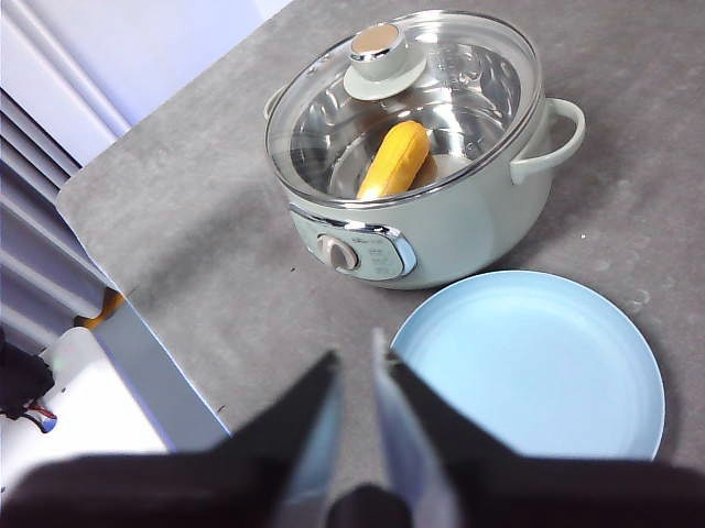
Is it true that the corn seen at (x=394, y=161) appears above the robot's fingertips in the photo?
Yes.
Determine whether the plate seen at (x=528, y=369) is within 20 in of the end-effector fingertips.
Yes.
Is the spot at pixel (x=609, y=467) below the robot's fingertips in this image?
Yes.
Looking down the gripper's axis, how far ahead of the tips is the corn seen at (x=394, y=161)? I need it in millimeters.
Around 351 mm.
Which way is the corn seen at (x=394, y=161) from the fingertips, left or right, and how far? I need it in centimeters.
Right 3.2 cm.
